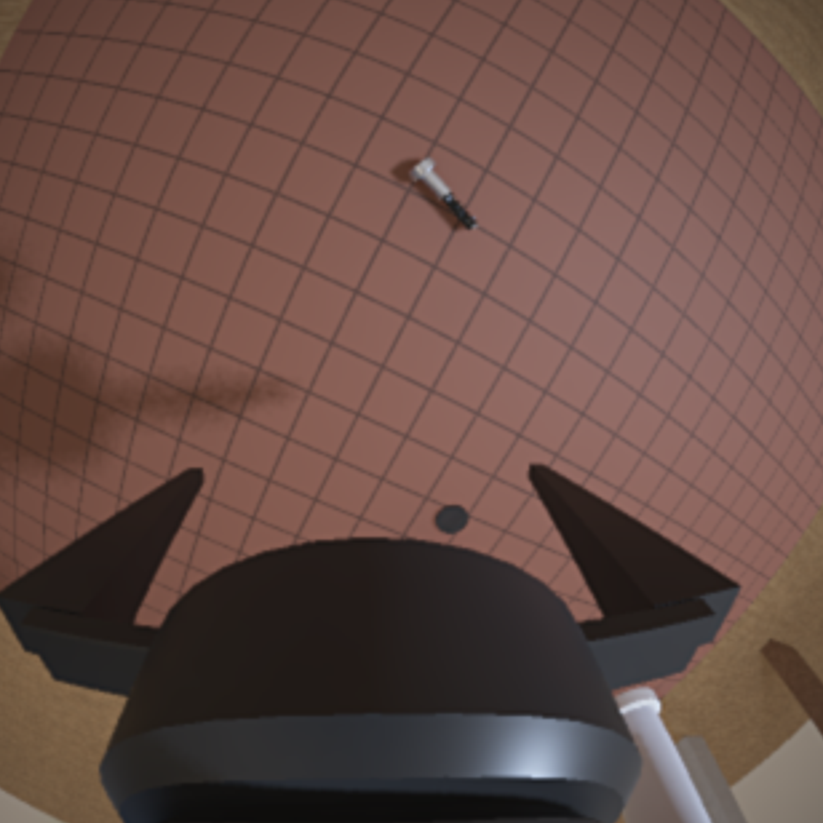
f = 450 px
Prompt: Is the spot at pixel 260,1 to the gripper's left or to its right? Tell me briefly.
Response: From what I can see, left.

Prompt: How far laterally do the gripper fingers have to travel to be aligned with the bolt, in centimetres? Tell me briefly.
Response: For the bolt: 3.7 cm right.

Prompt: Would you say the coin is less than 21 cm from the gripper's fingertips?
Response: yes

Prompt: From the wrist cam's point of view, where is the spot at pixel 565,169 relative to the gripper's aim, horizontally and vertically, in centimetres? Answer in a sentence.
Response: I'd say 11.0 cm right and 12.4 cm up.

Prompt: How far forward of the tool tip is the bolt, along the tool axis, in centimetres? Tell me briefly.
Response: About 10.6 cm.

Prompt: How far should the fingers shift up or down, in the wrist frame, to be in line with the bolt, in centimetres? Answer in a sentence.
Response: Shift 10.1 cm up to line up.

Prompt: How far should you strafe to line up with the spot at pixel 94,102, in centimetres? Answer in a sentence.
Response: That's 15.8 cm left.

